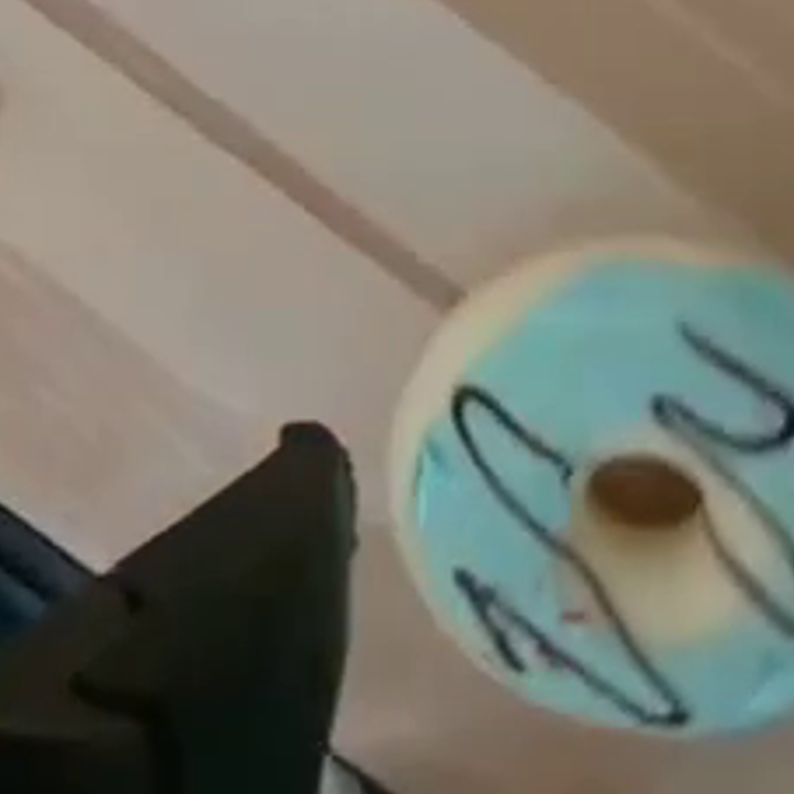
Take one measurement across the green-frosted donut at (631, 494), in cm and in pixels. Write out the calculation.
Real span ≈ 7.6 cm
Edge pixels: (569, 716), (709, 255)
Apparent span = √((709 − 569)² + (716 − 255)²) = 482 px
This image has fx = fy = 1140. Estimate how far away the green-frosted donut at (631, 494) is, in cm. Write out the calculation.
Distance from the camera = focal length × real span / apparent span = 1140 × 7.6 / 482 = 18.0 cm
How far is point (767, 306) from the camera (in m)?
0.165
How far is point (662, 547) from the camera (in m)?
0.171
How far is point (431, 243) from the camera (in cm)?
18.9
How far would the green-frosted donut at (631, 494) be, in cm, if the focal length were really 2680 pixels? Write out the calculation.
Distance from the camera = focal length × real span / apparent span = 2680 × 7.6 / 482 = 42.3 cm
